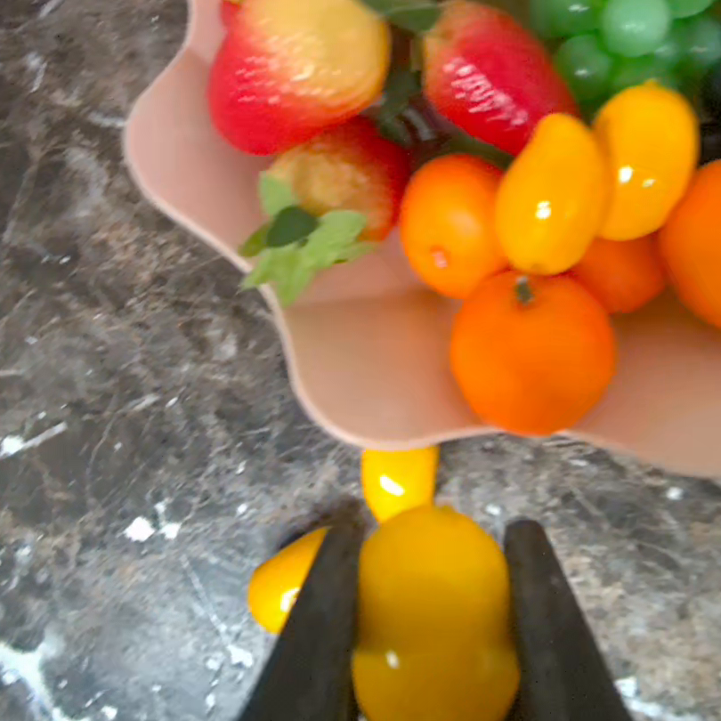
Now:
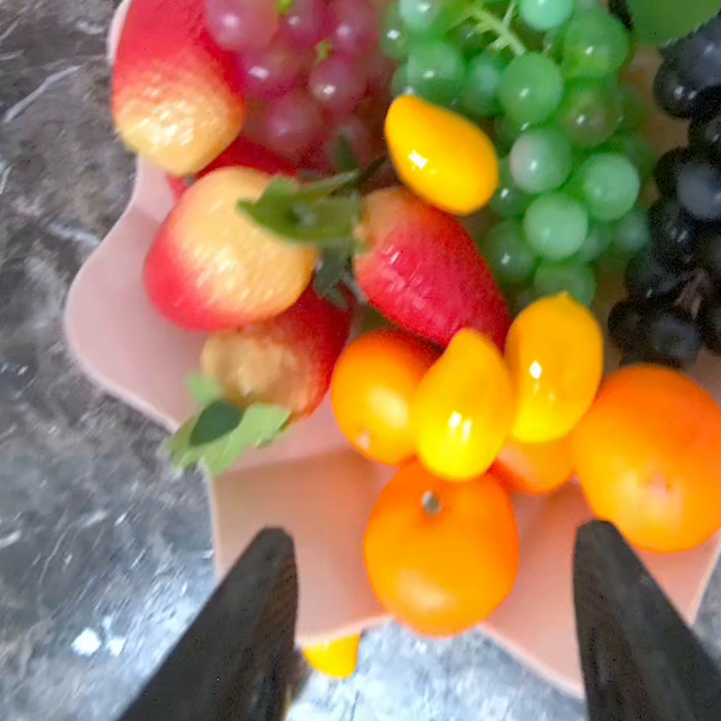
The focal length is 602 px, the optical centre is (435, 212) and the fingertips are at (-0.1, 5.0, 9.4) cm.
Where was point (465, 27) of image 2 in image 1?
out of view
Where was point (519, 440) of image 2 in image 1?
[608, 238]
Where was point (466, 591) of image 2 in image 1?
[565, 382]
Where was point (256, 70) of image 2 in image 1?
out of view
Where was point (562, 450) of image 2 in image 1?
[652, 250]
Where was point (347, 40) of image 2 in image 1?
out of view
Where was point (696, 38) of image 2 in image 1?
out of view
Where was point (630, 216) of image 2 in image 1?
[709, 19]
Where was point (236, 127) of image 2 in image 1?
out of view
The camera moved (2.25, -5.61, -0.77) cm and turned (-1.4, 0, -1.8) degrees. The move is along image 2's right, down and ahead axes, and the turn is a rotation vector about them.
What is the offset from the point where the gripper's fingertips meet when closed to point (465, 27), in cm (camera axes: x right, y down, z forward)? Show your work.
Same point in image 1: out of view, so can't triangulate
Depth by eye ≈ 19.4 cm
Right of the camera ≈ 1.0 cm
Down from the camera ≈ -5.6 cm
From the fingertips = (right, down, depth) − fingertips = (1.0, -5.6, 19.4) − (-0.1, 5.0, 9.4) = (1.1, -10.6, 10.0) cm
Between the fingers? no
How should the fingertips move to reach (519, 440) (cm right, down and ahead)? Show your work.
Same point in image 1: (608, 238)
Lens distortion: small
With the camera's turn undone = (608, 238) rotated by (1.4, 0, 1.8) degrees = (607, 229)
Disparity in y = 229 − 440 = -211 px
Pixels from centre = 229 − 212 = 17 px
Depth = (focal length × move down − pixels from centre × move ahead) / disparity = (602 × (-5.61) − 17 × (-0.77)) / (-211) = (-3377.22 − (-13.09)) / (-211) = -3364.13 / (-211) = 15.9 cm
Right of the camera ≈ 2.2 cm
Down from the camera ≈ 5.7 cm
From the fingertips = (right, down, depth) − fingertips = (2.2, 5.7, 15.9) − (-0.1, 5.0, 9.4) = (2.3, 0.7, 6.5) cm
Between the fingers? no
